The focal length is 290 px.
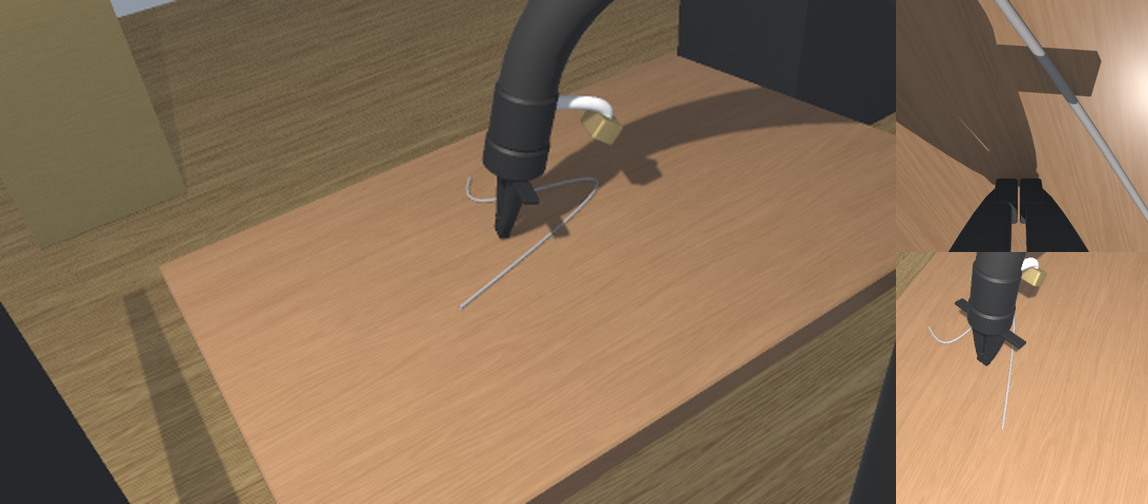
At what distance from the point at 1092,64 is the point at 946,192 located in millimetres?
102

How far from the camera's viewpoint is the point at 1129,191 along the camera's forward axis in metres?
0.14

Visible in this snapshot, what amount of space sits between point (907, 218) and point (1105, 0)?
0.519ft

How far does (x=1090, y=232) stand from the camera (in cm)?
16.7

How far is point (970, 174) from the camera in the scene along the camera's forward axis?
147 mm

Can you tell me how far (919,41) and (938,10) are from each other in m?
0.01

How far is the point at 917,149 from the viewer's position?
140 mm

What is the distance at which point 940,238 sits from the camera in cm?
18.2

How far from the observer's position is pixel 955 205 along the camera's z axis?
0.16m

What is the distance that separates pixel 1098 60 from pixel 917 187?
0.376ft

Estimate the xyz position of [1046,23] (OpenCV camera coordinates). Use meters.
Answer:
(0.009, -0.036, 0.101)

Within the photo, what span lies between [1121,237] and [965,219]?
0.09m

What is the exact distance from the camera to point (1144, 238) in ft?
0.55

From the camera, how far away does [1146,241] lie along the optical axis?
168 mm

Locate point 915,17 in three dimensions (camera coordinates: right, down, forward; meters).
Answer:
(-0.039, -0.039, 0.103)

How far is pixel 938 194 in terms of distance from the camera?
0.16 m

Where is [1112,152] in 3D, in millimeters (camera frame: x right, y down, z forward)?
(42, 12, 132)

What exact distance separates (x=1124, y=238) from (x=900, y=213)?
13.3 cm
